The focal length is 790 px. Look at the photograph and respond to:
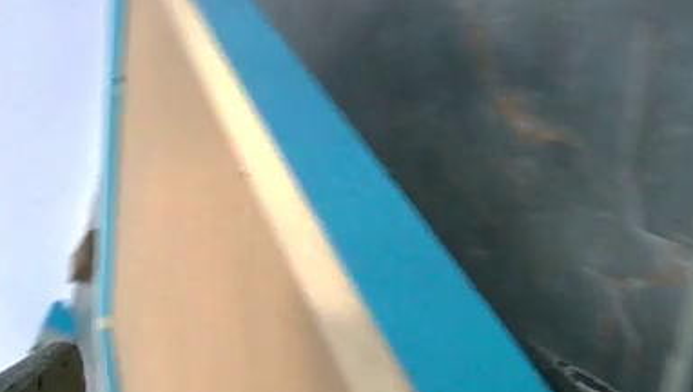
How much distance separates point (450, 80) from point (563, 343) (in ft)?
0.38

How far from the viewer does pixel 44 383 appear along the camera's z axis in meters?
0.12

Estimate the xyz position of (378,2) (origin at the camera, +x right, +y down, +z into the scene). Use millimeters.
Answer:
(13, -86, 362)

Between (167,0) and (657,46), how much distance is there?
0.15m

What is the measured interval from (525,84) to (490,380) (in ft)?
0.55

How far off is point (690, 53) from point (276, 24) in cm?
29.3

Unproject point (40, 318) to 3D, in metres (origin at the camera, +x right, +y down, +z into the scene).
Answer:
(-0.323, 0.129, 0.801)

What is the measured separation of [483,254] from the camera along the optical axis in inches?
10.13

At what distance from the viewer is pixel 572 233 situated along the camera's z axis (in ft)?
0.74

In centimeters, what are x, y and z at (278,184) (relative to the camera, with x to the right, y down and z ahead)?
(-1.4, -0.2, 15.5)

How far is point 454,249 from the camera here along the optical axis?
0.27m

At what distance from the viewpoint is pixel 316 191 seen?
0.481 ft

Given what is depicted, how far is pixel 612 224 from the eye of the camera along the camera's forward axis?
0.707 feet

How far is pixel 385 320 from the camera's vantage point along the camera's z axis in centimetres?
11.8

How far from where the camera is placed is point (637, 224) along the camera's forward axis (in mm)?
208

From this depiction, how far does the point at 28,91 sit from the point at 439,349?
0.77 meters

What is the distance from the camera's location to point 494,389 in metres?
0.11
